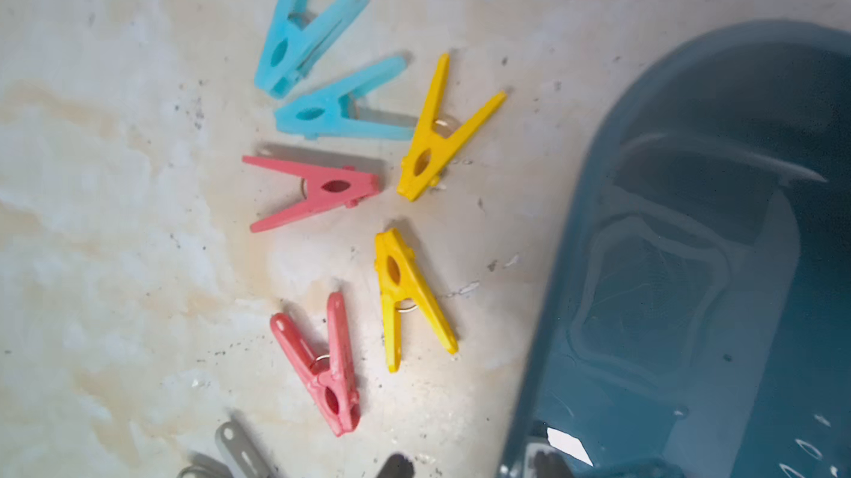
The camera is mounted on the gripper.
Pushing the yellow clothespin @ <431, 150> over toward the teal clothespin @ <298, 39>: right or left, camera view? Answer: left
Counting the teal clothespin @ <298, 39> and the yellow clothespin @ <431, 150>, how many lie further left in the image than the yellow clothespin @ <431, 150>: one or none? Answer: one
